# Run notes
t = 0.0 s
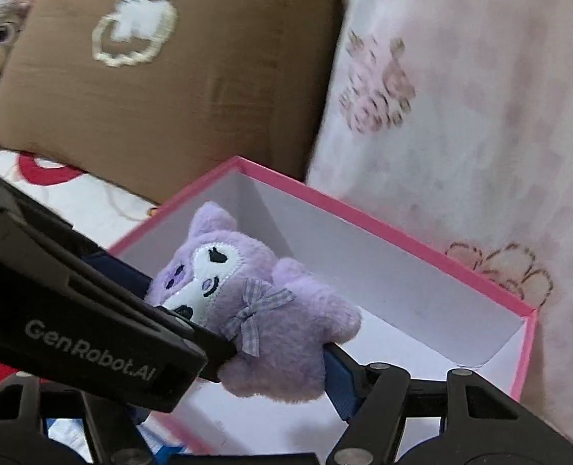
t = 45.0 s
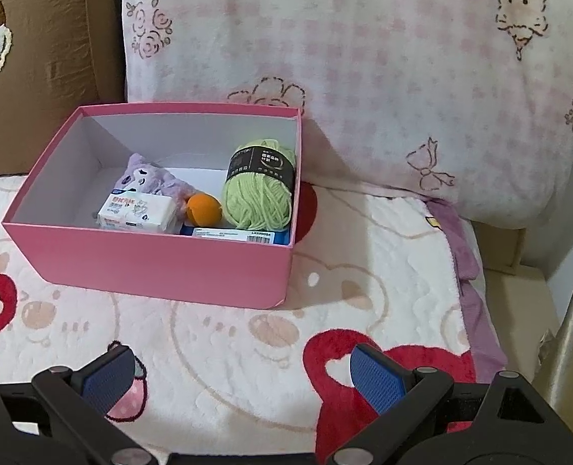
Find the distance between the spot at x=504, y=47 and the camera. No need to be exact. 0.33m
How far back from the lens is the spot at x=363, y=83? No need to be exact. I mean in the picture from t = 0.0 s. 0.25m
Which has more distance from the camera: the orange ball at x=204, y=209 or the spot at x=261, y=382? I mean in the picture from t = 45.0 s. the orange ball at x=204, y=209
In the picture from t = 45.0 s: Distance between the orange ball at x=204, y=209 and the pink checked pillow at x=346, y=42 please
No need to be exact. 0.24m
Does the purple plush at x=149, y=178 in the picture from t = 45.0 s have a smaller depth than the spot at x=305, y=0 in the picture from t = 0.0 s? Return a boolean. false
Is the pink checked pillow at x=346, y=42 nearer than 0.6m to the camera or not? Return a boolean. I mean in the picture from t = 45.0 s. true
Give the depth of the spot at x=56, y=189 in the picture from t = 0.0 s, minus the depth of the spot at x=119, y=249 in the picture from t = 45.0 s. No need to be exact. 0.09m
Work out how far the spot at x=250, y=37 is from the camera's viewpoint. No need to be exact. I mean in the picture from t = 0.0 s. 0.28m
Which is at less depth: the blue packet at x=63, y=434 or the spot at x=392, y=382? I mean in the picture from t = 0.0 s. the spot at x=392, y=382
